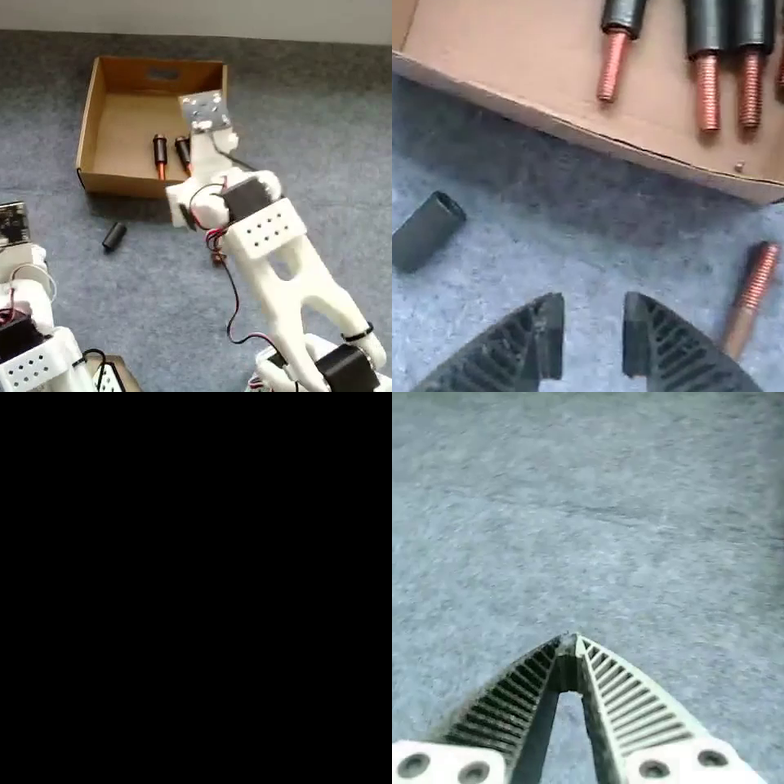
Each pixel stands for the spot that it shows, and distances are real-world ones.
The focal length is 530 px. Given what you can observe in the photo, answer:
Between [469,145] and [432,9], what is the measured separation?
0.07 meters

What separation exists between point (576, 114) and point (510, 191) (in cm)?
4.6

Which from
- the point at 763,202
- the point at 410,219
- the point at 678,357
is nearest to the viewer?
the point at 678,357

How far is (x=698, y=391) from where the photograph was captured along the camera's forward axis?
0.303 feet

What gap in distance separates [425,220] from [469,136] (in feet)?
0.14

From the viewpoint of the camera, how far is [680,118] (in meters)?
0.23

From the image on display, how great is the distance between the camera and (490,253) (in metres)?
0.24

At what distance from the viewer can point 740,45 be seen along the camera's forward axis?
21.5 cm

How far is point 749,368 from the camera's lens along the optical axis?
216mm

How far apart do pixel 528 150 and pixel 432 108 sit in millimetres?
50

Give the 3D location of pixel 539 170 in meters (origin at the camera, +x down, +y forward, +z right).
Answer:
(-0.012, 0.242, -0.022)

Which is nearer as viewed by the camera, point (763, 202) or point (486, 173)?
point (763, 202)

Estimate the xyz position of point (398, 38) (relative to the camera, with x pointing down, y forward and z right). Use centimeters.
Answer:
(-7.2, 25.1, -8.6)

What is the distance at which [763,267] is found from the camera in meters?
0.21

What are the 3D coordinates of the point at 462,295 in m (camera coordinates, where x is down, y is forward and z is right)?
(0.045, 0.245, -0.056)

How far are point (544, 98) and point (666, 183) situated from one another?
6.6 cm

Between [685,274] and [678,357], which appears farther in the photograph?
[685,274]

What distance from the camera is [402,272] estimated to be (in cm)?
25.1

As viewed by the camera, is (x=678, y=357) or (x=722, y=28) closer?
(x=678, y=357)

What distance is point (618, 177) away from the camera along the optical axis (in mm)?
233

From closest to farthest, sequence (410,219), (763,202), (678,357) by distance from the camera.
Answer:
1. (678,357)
2. (763,202)
3. (410,219)

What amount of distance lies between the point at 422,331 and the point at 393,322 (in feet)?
0.05

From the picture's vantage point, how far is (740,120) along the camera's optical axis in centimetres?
22.1
